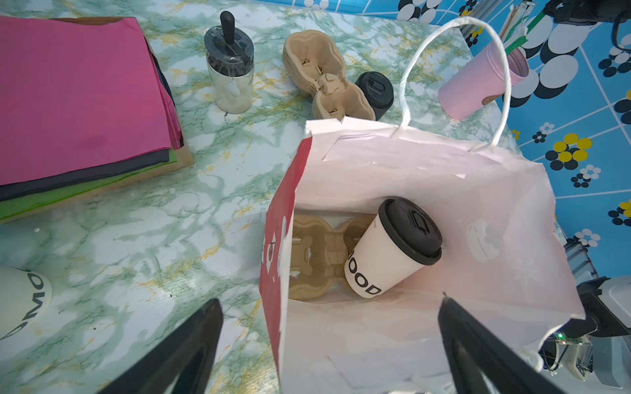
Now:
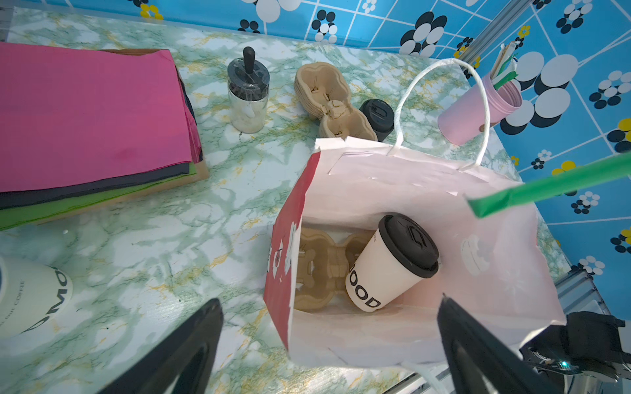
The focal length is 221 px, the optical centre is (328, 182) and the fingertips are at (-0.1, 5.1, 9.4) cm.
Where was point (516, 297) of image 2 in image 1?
[527, 287]
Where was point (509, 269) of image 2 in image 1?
[521, 257]
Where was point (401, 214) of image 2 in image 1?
[403, 198]
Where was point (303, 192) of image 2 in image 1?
[295, 183]
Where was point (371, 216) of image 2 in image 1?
[370, 201]
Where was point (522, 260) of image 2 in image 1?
[537, 247]
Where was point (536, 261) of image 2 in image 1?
[552, 249]
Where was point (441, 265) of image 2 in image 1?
[444, 251]
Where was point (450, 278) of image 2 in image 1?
[454, 264]
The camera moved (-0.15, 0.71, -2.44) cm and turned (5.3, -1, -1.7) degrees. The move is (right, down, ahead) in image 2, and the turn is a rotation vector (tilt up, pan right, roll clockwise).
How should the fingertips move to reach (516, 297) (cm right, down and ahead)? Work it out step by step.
Match in image 1: (527, 287)
Lens distortion: small
With the camera's turn undone = (527, 287) rotated by (-5.3, 1, 1.7) degrees = (541, 322)
Parallax in x = 541 - 516 = 25 px
Pixels from centre = 541 - 328 = 213 px
Depth = (focal length · move right - pixels from centre · move ahead) / parallax = (221 · (-0.15) - 213 · (-2.44)) / 25 = (-33.15 - (-519.72)) / 25 = 486.57 / 25 = 19.5 cm
Right of the camera ≈ 16.5 cm
Down from the camera ≈ 9.6 cm
Offset = (right, down, depth) - fingertips = (16.5, 9.6, 19.5) - (-0.1, 5.1, 9.4) = (16.6, 4.5, 10.1) cm
Would closing now pinch that exact spot? no
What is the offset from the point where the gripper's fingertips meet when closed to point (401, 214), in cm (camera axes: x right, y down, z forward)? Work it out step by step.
Match in image 1: (403, 198)
Lens distortion: small
With the camera's turn undone = (403, 198) rotated by (-5.3, 1, 1.7) degrees = (407, 221)
Parallax in y = 221 - 214 = 7 px, too small to triangulate
Depth ≈ 29.6 cm
Right of the camera ≈ 9.7 cm
Down from the camera ≈ 4.1 cm
Offset = (right, down, depth) - fingertips = (9.7, 4.1, 29.6) - (-0.1, 5.1, 9.4) = (9.8, -1.0, 20.2) cm
Would closing now pinch that exact spot? no
